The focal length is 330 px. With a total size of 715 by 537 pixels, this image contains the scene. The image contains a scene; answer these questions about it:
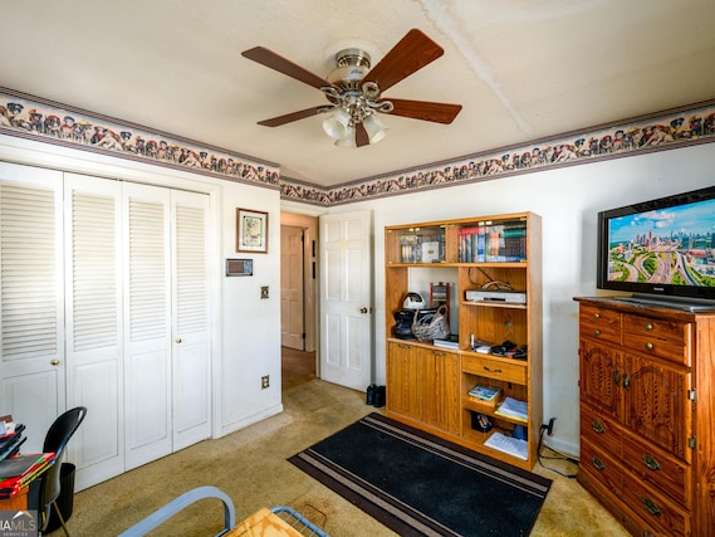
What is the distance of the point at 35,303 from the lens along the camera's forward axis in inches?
81.4

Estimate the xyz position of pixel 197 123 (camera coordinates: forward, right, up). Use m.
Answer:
(2.39, -1.17, 1.05)

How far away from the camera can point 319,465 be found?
2453 millimetres

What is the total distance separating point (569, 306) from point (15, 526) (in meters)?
3.23

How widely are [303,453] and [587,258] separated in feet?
8.81

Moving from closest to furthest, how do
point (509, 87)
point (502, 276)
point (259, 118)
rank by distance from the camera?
point (509, 87) → point (259, 118) → point (502, 276)

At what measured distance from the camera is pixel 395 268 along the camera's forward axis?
11.1 ft

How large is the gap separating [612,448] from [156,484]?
2.98 metres

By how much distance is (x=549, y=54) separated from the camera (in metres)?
1.58

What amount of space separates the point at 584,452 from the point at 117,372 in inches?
132

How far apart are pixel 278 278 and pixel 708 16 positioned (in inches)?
128

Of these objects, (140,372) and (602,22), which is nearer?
(602,22)

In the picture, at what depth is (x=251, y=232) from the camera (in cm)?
311

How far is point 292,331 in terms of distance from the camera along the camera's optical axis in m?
5.98

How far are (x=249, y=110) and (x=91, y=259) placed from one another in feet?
4.93

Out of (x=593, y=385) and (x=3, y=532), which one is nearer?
(x=3, y=532)

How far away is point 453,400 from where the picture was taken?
2.79 meters

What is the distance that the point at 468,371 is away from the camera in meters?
2.71

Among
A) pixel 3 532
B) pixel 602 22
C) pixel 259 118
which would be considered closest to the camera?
pixel 3 532

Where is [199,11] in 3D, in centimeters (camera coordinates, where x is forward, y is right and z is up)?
(132, -64, 103)

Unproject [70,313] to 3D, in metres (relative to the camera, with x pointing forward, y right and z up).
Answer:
(2.19, -1.91, -0.30)

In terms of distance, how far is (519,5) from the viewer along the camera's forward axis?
1286 millimetres

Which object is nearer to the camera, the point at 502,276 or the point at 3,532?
the point at 3,532
